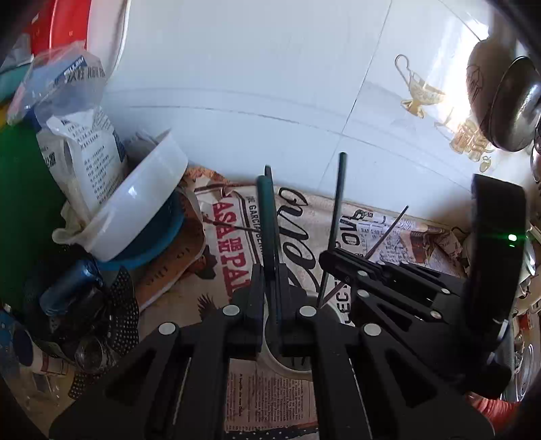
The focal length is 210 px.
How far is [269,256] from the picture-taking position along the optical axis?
121 mm

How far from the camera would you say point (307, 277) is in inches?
12.35

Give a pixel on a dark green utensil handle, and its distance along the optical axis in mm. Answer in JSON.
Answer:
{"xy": [267, 217], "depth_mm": 127}

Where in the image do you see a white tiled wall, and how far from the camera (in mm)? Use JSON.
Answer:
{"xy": [254, 85], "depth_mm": 232}

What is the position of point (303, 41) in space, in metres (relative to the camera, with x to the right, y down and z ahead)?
(0.039, -0.214, 0.183)

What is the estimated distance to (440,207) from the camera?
384 mm

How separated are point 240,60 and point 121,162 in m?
0.20

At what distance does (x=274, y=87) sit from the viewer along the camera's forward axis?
0.771 feet

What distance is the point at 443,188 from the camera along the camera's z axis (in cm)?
34.1

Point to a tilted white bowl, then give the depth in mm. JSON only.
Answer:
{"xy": [145, 196], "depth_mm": 167}

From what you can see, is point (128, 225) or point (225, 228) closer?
point (128, 225)

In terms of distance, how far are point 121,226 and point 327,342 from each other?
0.19 meters

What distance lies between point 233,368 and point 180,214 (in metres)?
0.22

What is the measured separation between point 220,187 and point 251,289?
251 millimetres

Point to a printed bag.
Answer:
(85,146)

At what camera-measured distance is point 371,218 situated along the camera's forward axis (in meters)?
0.36

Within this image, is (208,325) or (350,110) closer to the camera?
(208,325)

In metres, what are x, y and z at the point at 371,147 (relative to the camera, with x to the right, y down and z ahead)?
(0.162, -0.114, 0.294)

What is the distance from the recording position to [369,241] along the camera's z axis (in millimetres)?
389

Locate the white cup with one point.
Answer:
(271,345)

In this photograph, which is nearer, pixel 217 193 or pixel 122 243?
pixel 122 243

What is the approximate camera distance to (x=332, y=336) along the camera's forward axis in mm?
63
